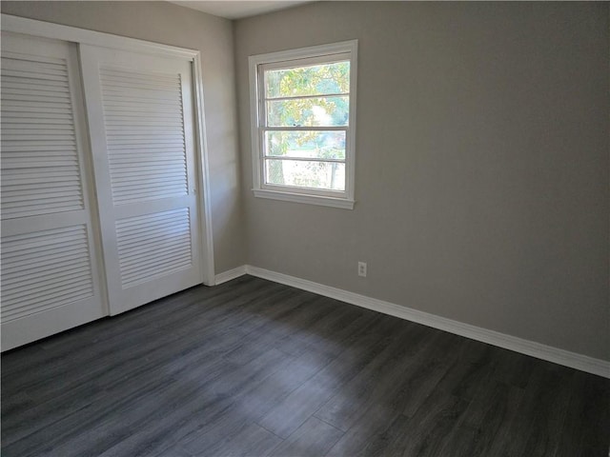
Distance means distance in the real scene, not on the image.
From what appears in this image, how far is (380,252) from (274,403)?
4.82ft

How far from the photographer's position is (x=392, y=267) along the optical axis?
119 inches

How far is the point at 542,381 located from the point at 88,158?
3.32 meters

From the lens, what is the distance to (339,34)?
9.53ft

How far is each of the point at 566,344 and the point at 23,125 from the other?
3688mm

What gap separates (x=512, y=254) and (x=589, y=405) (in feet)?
2.99

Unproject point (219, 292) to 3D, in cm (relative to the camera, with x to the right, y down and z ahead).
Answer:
(-80, 60, 352)

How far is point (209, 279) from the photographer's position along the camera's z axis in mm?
3668

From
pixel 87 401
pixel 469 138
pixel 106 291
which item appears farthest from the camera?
pixel 106 291

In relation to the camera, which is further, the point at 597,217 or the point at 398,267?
the point at 398,267

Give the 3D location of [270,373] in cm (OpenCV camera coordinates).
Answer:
(-21, 90, 233)

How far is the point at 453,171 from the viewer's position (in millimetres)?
2588

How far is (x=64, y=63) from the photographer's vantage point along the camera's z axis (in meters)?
2.51

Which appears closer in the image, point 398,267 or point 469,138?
point 469,138

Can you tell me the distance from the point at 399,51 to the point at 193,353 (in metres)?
2.53

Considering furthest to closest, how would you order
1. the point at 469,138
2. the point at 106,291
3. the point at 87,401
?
1. the point at 106,291
2. the point at 469,138
3. the point at 87,401

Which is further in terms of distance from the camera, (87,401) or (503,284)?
(503,284)

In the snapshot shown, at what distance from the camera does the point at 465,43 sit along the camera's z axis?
2402 mm

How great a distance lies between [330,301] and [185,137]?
192cm

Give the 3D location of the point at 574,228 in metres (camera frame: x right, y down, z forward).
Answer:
(1.59, 0.00, 2.23)

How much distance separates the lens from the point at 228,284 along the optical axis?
12.3ft

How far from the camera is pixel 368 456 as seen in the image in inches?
67.8

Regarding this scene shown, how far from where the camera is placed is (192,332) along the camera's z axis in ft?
9.23
